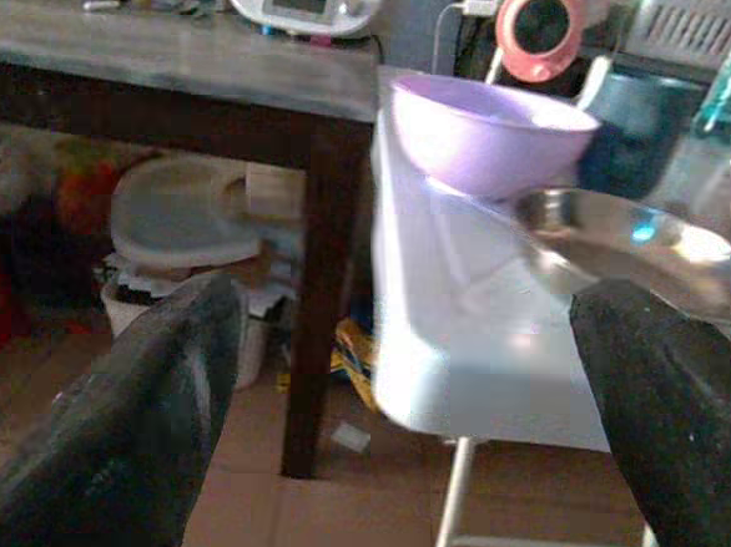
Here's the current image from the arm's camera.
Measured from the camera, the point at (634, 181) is 13.5 in away.
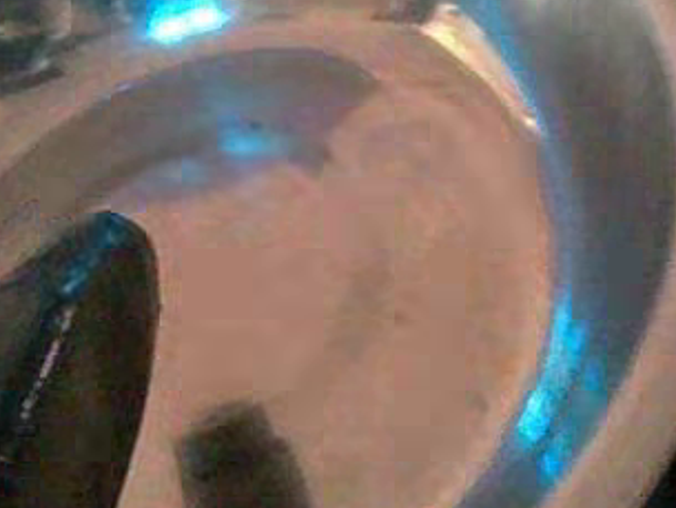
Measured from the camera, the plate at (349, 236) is 5.3 in away.
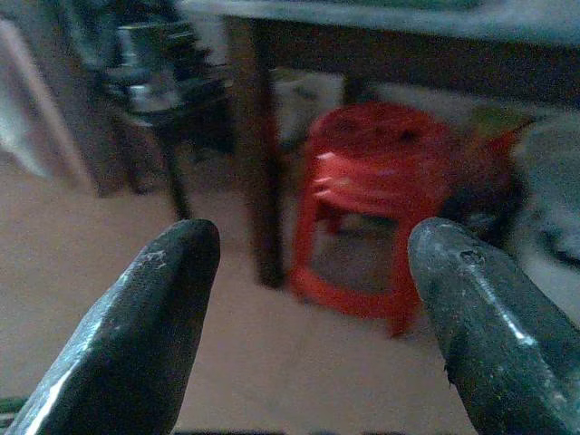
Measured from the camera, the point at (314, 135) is 28.3 in away.
